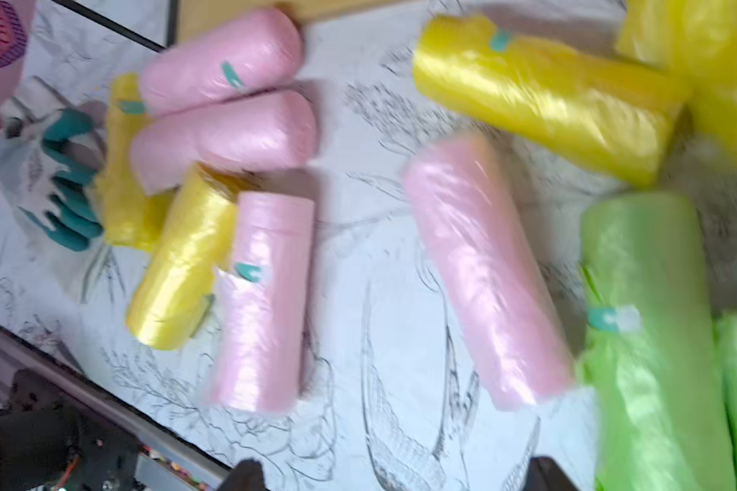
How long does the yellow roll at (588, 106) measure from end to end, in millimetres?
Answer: 136 mm
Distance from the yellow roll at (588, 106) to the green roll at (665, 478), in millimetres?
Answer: 153 mm
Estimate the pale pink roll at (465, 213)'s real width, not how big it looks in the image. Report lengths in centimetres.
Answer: 4.8 cm
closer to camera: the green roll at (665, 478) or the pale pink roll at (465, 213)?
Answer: The green roll
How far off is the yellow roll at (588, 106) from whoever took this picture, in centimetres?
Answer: 21.4 cm
